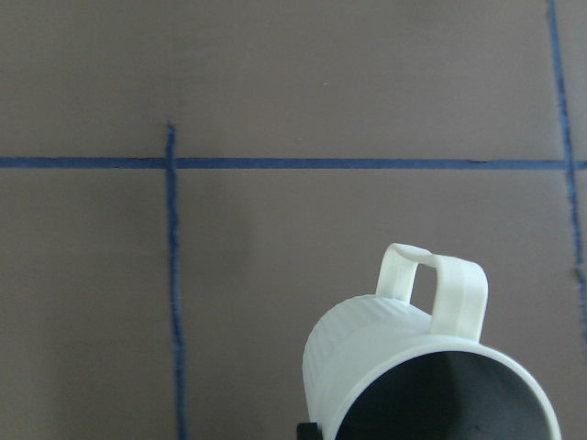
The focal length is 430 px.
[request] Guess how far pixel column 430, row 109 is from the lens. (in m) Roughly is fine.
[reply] 0.43 meters
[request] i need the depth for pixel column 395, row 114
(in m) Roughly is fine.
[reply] 0.42 meters
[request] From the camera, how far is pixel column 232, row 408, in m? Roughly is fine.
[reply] 0.38 meters
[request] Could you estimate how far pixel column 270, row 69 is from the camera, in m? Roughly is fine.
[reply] 0.41 meters
